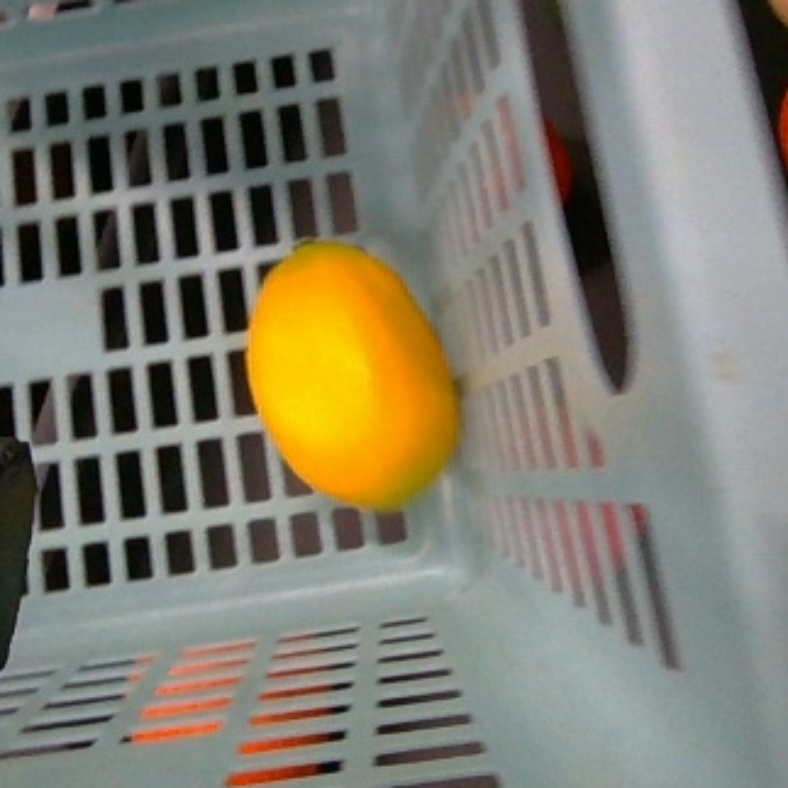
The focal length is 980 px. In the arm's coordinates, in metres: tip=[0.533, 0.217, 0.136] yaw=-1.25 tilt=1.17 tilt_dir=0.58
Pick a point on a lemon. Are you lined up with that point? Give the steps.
Lemon: pixel (350, 372)
Where the gripper would land if lowered vertically: (648, 636)
Error right in the image ≈ -0.086 m
Error up in the image ≈ 0.091 m
Image right, in the arm's axes = (cos(yaw), sin(yaw)) = (cos(-1.25), sin(-1.25)) = (0.315, -0.949)
Image up, in the arm's axes = (-sin(yaw), cos(yaw)) = (0.949, 0.315)
Move = error right · image right + error up · image up = -0.086 · (0.315, -0.949) + 0.091 · (0.949, 0.315) = (0.059, 0.110) m
New position = tip + move = (0.533, 0.217) + (0.059, 0.110) = (0.592, 0.327) m
Distance to move = √(0.059² + 0.110²) = 0.125 m
Lined up (within 0.02 m)? 0.125 ≥ 0.02, so no
